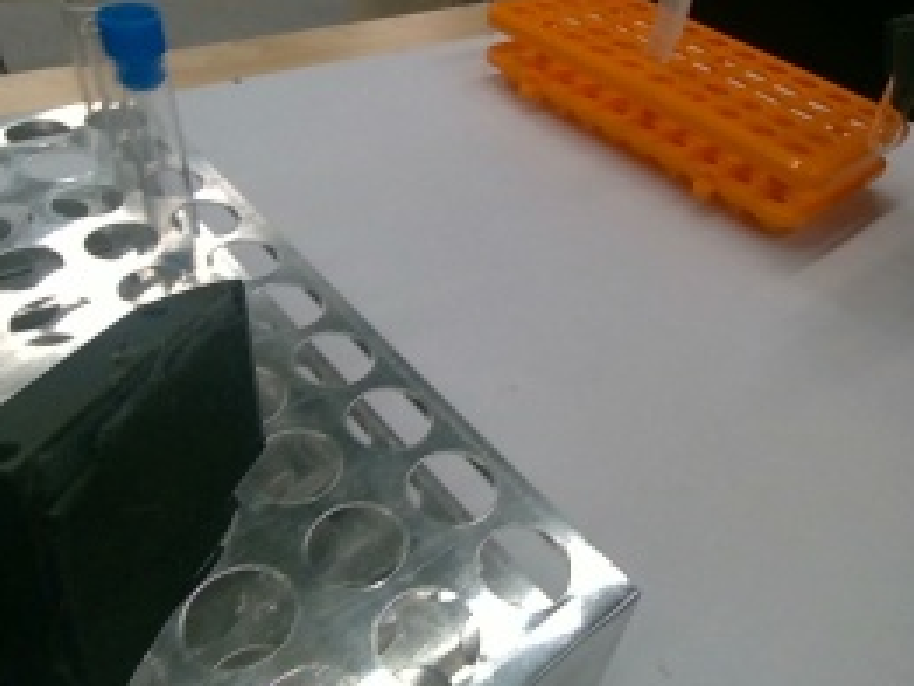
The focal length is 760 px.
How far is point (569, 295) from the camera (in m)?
0.340
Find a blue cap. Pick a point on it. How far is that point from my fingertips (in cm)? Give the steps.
Where the fingertips would meet: pixel (617, 307), depth ~ 11.2 cm
Blue cap: pixel (131, 22), depth ~ 19.6 cm
Ahead = object depth - fingertip depth = 19.6 - 11.2 = 8.4 cm
Right of the fingertips ~ -11.8 cm
Down from the fingertips ~ -7.2 cm
Total distance = sqrt(ahead**2 + right**2 + down**2) = sqrt(8.4**2 + (-11.8)**2 + (-7.2)**2) = 16.2 cm
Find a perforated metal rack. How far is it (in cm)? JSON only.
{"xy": [407, 593], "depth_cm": 14.1}
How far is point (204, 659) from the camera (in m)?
0.126
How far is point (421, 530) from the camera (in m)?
0.152
